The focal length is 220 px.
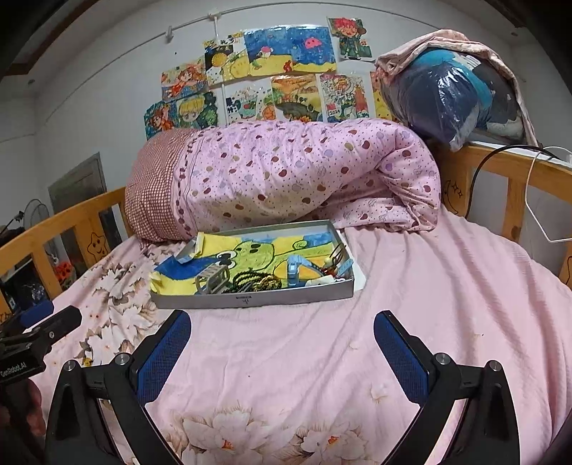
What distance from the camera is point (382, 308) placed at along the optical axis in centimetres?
26.3

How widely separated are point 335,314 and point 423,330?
0.120 m

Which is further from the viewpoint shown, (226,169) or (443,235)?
(226,169)

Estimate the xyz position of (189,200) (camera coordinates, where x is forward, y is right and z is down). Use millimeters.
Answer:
(505, -231, -121)

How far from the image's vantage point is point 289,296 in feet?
1.015

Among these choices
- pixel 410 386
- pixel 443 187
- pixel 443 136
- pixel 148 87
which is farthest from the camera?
pixel 148 87

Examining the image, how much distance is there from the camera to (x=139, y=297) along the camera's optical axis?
370 millimetres

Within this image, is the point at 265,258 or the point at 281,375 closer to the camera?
the point at 281,375

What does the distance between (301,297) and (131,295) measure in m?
0.353

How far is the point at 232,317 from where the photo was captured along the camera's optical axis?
307mm

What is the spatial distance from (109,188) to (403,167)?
1714mm

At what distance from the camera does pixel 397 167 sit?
1.387 feet

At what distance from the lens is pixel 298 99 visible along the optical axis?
100.3cm

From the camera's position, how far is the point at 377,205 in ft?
1.602

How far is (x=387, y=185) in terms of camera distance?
0.481 meters

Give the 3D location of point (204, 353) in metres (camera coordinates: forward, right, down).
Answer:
(0.248, -0.100, 0.135)

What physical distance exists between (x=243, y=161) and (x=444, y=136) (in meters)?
0.498

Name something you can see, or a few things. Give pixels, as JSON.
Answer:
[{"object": "black bead chain", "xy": [255, 281]}]
